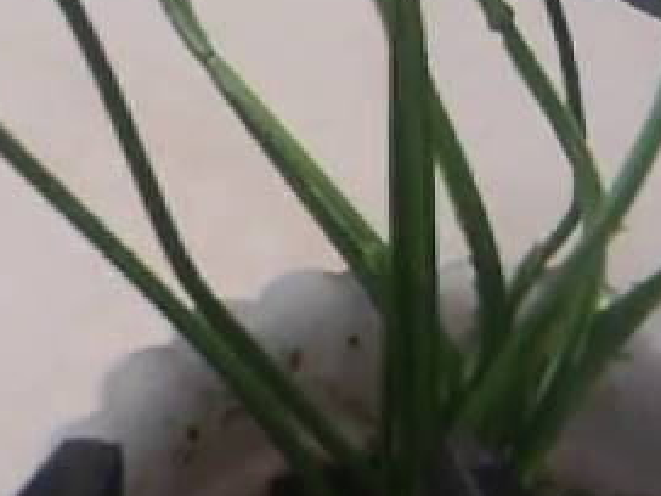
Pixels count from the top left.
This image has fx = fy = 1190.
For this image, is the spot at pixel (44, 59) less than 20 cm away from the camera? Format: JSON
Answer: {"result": false}
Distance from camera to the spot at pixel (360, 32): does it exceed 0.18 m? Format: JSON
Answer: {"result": true}
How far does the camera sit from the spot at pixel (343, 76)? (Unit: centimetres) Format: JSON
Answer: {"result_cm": 36.7}
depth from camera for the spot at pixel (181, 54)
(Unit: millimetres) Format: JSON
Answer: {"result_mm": 363}
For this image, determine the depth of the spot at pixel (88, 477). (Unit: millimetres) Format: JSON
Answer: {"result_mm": 104}
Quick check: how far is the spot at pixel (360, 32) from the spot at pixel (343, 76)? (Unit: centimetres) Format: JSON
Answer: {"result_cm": 2.7}
